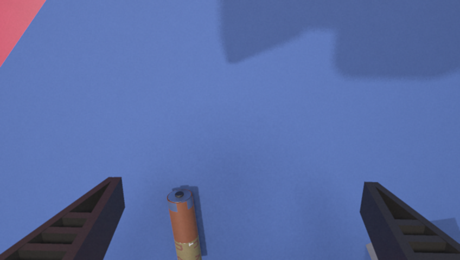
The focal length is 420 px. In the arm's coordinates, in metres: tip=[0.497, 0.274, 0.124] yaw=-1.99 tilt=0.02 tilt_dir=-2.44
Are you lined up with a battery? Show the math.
Battery: at (184, 225)
Where the gripper would land: (240, 86)
Offset right in the picture ≈ -0.031 m
Offset up in the picture ≈ -0.076 m
Picture right, in the arm's axes = (cos(yaw), sin(yaw)) = (cos(-1.99), sin(-1.99)) = (-0.407, -0.913)
Picture up, in the arm's axes = (-sin(yaw), cos(yaw)) = (0.913, -0.407)
Move = offset right × picture right + offset up × picture up = -0.031 × (-0.407, -0.913) + (-0.076) × (0.913, -0.407) = (-0.057, 0.059) m
Goal = tip + move = (0.497, 0.274) + (-0.057, 0.059) = (0.440, 0.333) m
Length of the move = √((-0.057)² + 0.059²) = 0.082 m
Lined up (within 0.02 m)? 0.082 ≥ 0.02, so no
